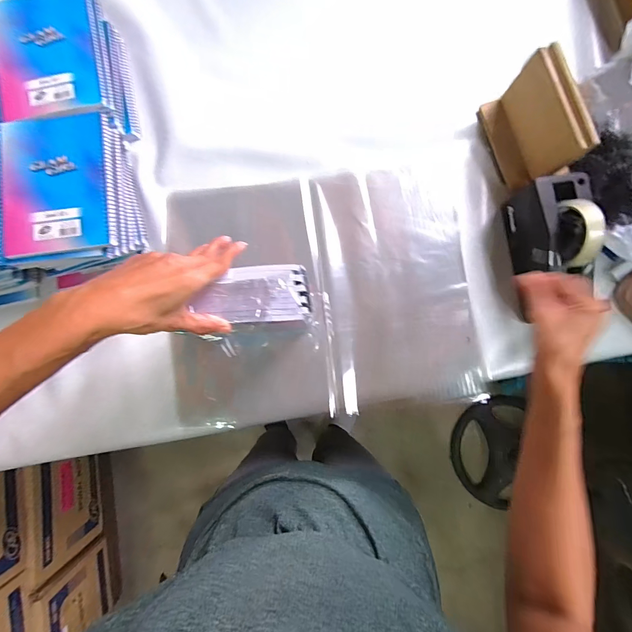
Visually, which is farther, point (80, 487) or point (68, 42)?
point (80, 487)

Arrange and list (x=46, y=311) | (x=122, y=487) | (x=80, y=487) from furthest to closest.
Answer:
(x=122, y=487) > (x=80, y=487) > (x=46, y=311)

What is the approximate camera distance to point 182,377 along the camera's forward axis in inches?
20.89

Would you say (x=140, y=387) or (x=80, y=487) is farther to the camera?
(x=80, y=487)

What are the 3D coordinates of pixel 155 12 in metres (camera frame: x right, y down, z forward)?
(-0.293, -0.558, 0.594)

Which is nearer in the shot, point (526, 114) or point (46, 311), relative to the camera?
point (46, 311)

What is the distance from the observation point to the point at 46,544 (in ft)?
3.16

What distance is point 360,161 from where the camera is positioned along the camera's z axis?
0.57 metres

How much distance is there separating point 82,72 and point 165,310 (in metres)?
0.46

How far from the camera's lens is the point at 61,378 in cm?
53.1

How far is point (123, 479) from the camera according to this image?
1.40m

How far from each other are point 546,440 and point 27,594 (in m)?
1.28

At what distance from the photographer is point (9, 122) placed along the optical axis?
0.47 meters

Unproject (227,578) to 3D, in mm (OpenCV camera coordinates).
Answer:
(-64, 191, 246)

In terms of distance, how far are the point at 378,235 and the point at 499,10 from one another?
49.8 centimetres

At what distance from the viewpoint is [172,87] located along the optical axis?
0.57m

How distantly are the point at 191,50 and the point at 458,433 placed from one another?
1434 mm

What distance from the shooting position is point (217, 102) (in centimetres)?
57.1

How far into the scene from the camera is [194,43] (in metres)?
0.59

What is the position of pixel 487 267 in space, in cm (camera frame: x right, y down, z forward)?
(28.3, -8.2, 54.3)

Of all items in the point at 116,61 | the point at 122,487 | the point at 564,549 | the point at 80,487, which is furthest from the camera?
the point at 122,487

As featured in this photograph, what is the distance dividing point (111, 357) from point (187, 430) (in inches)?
6.51

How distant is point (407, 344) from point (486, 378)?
0.446ft
